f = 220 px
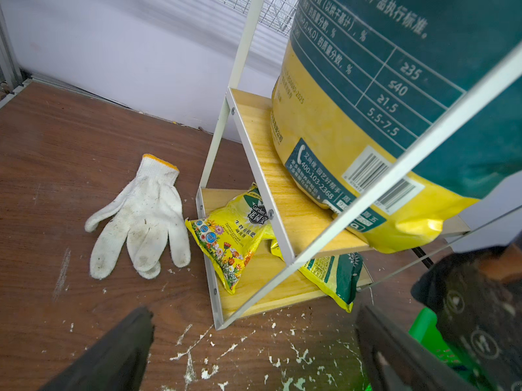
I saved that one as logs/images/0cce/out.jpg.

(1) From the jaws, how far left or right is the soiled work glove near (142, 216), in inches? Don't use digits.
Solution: Six inches left.
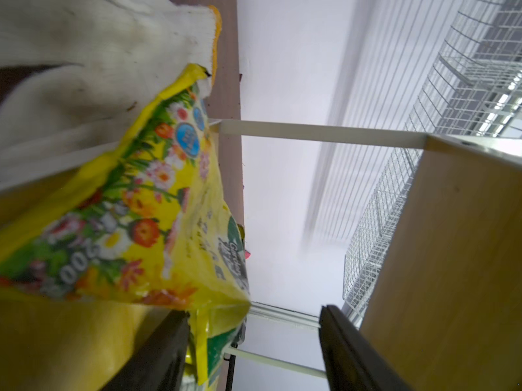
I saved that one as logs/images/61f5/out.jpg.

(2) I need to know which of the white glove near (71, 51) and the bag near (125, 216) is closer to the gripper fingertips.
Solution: The bag.
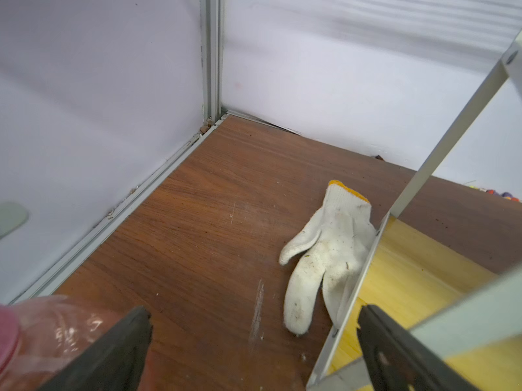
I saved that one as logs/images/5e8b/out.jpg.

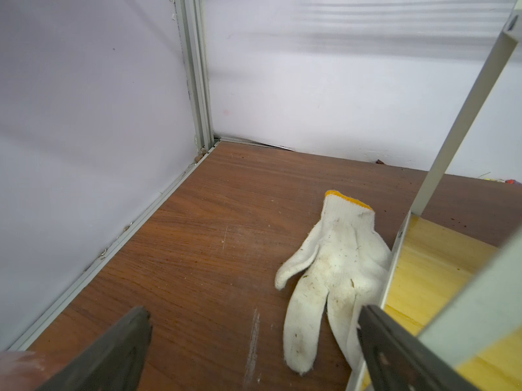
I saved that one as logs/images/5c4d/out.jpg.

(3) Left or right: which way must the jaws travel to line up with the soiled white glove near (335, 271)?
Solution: Right.
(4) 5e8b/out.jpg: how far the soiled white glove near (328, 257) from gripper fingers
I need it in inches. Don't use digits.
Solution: Seven inches.
